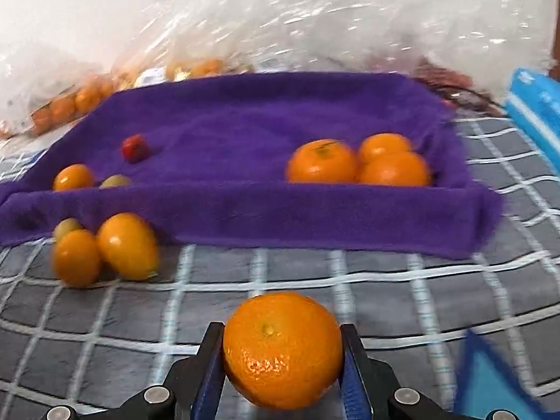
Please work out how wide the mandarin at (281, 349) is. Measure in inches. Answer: ~1.5 in.
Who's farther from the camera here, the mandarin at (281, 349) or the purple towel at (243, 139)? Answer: The purple towel.
